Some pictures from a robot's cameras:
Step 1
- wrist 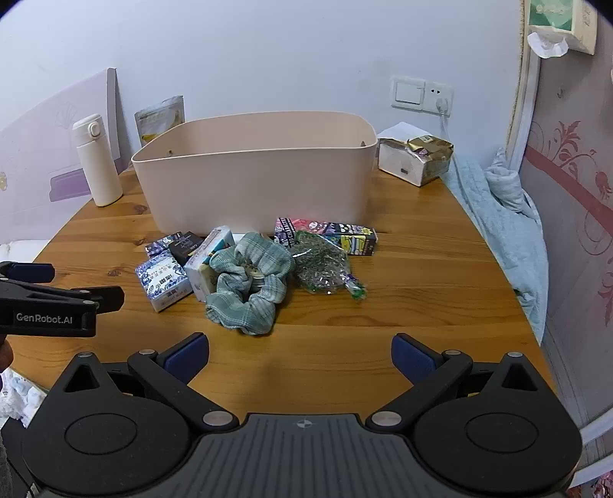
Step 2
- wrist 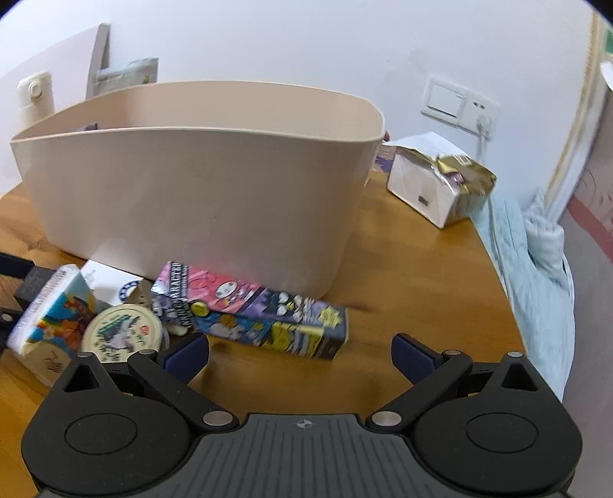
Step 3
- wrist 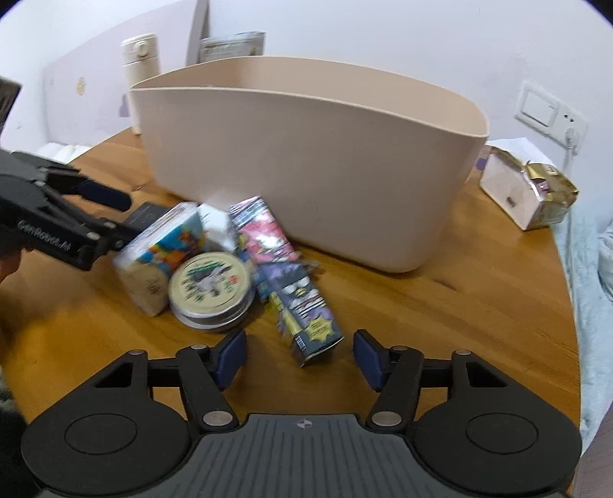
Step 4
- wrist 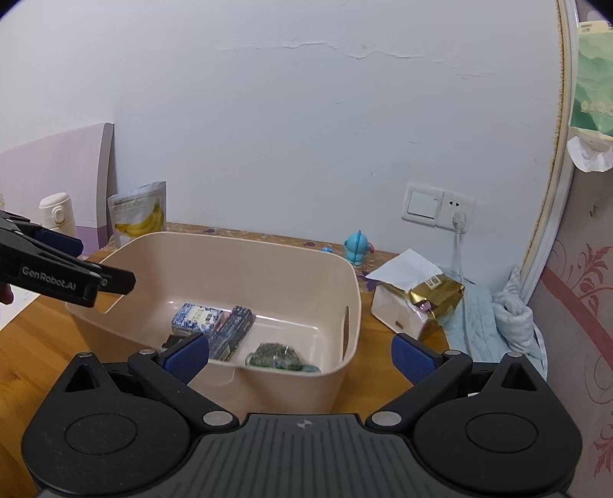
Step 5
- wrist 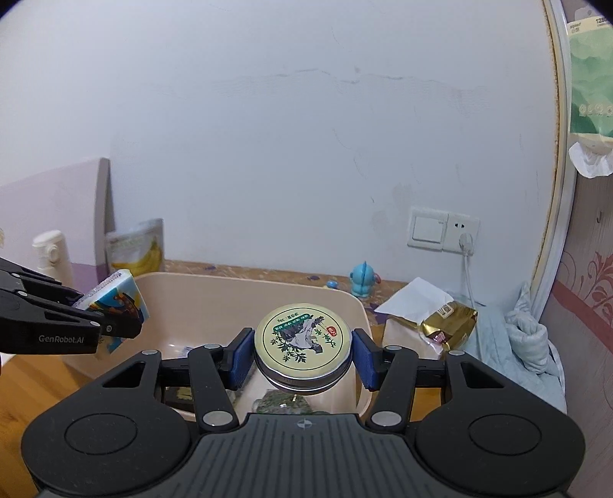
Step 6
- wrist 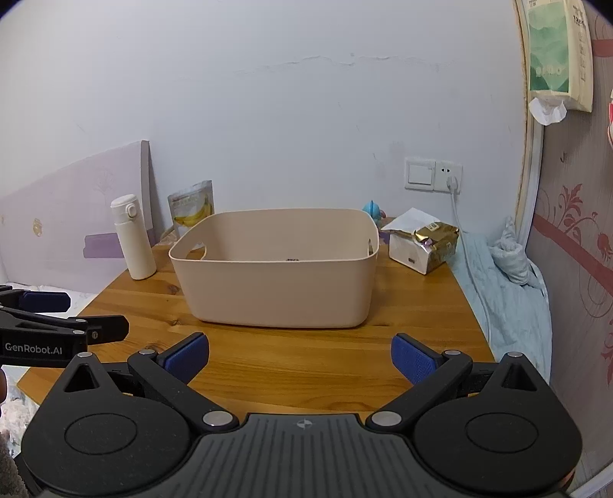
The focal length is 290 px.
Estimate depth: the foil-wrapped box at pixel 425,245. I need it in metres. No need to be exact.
0.51 metres.
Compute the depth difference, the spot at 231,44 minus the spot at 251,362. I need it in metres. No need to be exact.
0.25 metres.
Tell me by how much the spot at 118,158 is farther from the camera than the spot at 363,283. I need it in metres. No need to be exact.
0.41 metres.
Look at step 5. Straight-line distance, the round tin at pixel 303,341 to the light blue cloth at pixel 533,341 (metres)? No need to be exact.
0.53 metres.
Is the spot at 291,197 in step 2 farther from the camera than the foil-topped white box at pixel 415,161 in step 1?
No.
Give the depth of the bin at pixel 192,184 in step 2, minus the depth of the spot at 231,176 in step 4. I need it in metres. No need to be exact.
-0.53 metres.
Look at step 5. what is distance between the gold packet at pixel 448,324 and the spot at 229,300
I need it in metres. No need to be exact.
0.31 metres.
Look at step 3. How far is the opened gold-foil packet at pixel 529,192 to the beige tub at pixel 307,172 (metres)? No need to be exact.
0.28 metres.
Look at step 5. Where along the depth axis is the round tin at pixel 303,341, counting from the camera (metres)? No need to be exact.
0.13 metres.
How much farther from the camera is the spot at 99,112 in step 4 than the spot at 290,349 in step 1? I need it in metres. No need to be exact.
0.35 metres.
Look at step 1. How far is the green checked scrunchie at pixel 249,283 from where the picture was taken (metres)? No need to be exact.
0.26 metres.
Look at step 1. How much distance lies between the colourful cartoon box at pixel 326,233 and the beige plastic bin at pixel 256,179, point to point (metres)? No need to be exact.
0.09 metres.
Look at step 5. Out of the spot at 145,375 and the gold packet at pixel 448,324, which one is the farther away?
The gold packet at pixel 448,324.
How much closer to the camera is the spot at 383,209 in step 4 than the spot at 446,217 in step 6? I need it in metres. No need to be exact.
0.14 metres.
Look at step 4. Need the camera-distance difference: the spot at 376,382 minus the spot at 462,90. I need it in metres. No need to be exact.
-0.14 metres.
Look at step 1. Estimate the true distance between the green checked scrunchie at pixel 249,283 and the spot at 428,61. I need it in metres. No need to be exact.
0.73 metres.
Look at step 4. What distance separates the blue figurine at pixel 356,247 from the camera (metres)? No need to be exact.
0.58 metres.
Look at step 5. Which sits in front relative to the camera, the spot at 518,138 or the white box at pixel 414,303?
The white box at pixel 414,303.
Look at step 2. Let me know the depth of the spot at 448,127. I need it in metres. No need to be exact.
0.50 metres.
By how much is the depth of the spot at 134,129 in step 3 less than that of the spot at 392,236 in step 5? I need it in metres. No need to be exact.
0.22 metres.
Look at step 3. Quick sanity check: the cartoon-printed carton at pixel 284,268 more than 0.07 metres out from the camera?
Yes.
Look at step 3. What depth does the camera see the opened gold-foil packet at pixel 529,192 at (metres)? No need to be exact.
0.25 metres.
